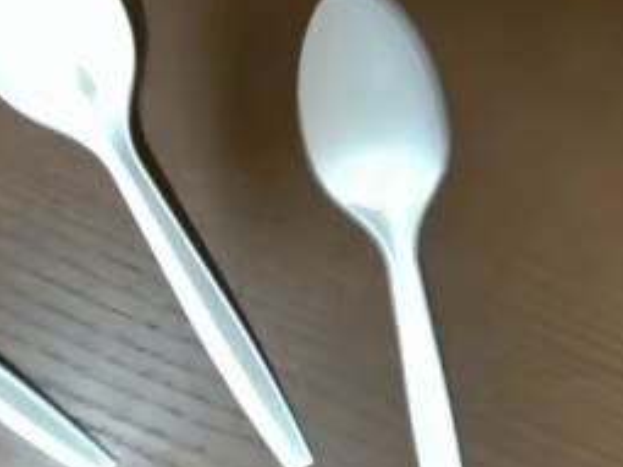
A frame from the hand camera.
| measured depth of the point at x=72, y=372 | 22 cm |
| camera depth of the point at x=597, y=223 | 22 cm |
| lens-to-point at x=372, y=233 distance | 22 cm |
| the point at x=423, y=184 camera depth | 21 cm |
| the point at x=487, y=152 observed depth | 22 cm |
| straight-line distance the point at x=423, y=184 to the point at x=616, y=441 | 10 cm |
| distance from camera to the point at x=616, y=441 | 23 cm |
